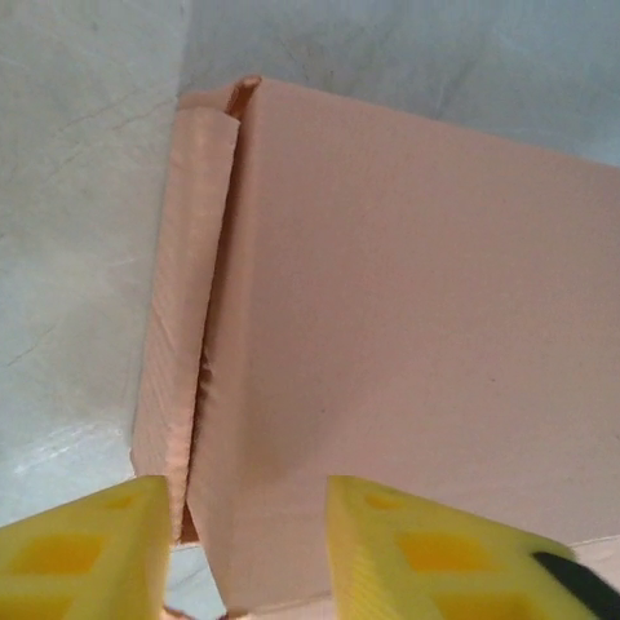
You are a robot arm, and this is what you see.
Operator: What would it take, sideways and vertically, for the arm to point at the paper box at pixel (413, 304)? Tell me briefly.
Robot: Roughly 3.6 cm right and 2.5 cm up.
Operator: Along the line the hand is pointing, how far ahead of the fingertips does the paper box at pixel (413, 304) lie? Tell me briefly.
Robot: About 3.3 cm along the axis.
